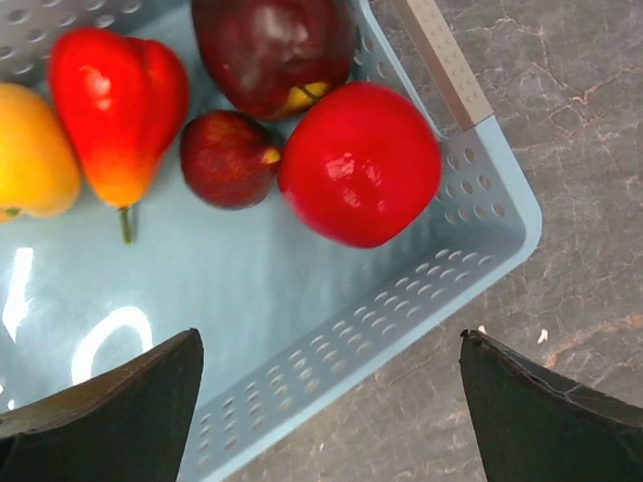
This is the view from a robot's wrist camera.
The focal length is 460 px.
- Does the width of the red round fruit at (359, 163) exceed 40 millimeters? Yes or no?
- Yes
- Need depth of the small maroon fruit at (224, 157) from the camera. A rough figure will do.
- About 22 centimeters
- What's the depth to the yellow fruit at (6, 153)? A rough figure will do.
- About 19 centimeters
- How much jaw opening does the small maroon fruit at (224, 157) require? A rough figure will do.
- About 5 centimeters
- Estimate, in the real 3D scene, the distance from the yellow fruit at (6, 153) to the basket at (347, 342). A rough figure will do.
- About 17 centimeters
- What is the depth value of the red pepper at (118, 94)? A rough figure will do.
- About 19 centimeters
